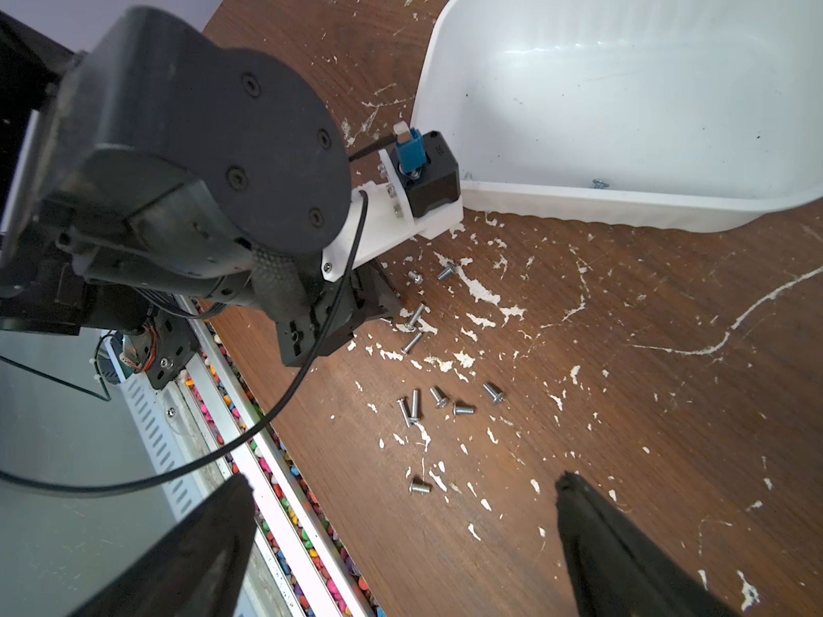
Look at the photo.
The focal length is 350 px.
Pointing the fingers straight at the white storage box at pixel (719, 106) calls for a shift of 22.0 cm right and 9.3 cm up.
From where the picture was taken, the white storage box is about 24.1 cm away.
